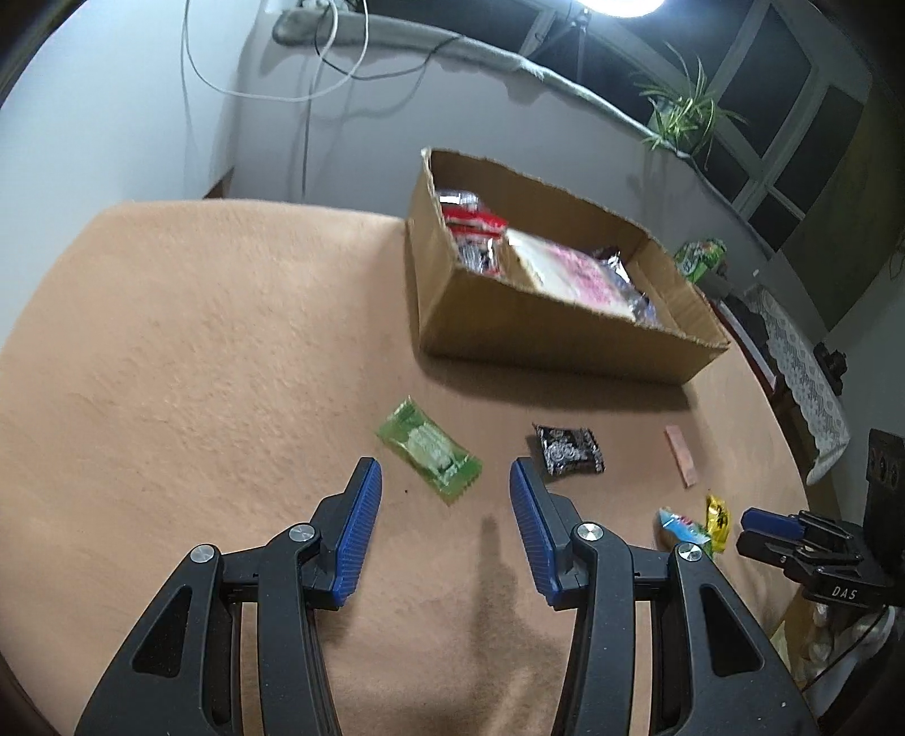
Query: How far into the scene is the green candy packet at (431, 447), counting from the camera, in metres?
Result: 0.152 m
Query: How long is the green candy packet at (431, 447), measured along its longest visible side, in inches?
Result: 1.9 in
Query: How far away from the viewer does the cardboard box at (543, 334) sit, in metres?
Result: 0.172 m
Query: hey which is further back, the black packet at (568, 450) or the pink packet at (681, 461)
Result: The pink packet
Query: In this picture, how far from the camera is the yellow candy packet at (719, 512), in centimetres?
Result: 18.1 cm
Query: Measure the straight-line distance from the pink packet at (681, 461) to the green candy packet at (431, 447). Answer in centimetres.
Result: 18.9 cm
